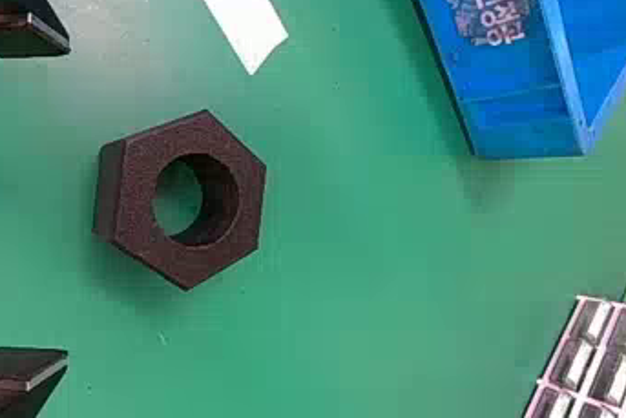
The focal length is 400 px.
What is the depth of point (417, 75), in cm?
38.5
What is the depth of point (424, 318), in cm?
40.9
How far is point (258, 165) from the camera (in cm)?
23.4
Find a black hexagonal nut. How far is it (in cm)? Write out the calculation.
Position in the image: (192, 254)
Edges: (172, 282), (188, 115)
Size in pixels = sqrt((188 - 172)^2 + (282 - 115)^2) = 168 px
Physical size: about 8.8 cm
Distance from the camera = focal length * physical size / size in pixels = 400 * 8.8 / 168 = 21.0 cm
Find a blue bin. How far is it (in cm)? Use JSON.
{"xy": [539, 39], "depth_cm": 33.0}
